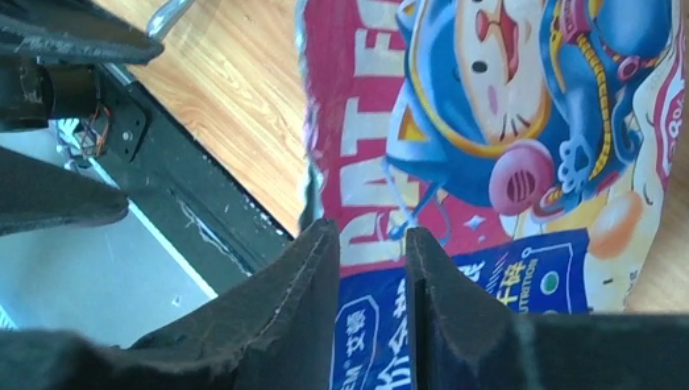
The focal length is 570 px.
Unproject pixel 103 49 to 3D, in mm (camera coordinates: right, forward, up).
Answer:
(-78, 188, 48)

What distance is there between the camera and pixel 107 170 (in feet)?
2.29

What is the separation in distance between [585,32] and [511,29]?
46mm

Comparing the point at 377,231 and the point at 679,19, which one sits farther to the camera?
the point at 679,19

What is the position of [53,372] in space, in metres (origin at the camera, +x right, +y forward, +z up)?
(-0.018, 0.037, -0.011)

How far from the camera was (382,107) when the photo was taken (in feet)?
0.65

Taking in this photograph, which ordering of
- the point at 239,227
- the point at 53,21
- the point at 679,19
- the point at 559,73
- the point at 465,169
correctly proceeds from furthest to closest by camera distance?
the point at 239,227, the point at 679,19, the point at 559,73, the point at 465,169, the point at 53,21

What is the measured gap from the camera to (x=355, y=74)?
188 millimetres

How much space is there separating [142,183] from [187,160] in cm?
8.3

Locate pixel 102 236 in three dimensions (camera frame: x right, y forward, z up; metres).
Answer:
(-0.299, 0.730, -0.050)

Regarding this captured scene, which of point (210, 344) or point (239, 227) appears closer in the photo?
point (210, 344)

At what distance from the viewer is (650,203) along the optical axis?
0.941 feet

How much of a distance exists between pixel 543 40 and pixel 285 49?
1.086ft

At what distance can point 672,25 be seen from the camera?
10.26 inches

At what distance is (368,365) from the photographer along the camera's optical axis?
9.42 inches

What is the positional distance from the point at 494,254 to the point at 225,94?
0.40 meters

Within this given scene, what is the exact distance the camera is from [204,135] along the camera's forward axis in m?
0.60

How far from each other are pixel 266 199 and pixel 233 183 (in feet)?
0.15

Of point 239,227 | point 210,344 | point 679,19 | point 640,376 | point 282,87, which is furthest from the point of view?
point 239,227

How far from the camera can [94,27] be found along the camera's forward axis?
19.2 centimetres

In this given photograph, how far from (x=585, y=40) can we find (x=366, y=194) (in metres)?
0.13

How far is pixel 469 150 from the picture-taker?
0.22m

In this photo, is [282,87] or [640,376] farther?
[282,87]
